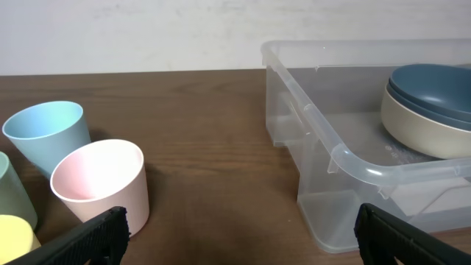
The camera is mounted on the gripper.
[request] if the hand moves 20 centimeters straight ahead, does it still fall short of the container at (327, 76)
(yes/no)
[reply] Yes
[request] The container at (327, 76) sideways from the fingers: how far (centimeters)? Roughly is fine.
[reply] right: 14
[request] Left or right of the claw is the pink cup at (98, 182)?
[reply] left
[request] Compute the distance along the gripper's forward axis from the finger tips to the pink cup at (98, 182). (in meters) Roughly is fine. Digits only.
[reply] 0.13
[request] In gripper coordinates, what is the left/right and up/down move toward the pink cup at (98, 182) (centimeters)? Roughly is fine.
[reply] left: 15 and down: 9
